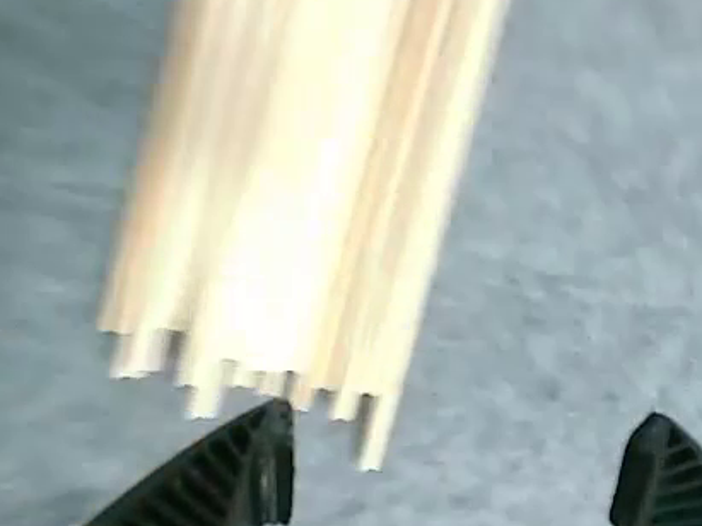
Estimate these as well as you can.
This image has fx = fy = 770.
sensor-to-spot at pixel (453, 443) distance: 24.8cm
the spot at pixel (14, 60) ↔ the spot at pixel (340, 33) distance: 9.7cm
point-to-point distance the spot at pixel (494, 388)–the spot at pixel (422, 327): 3.2cm
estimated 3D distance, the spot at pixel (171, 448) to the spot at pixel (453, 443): 8.9cm
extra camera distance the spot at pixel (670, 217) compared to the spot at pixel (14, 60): 3.4cm
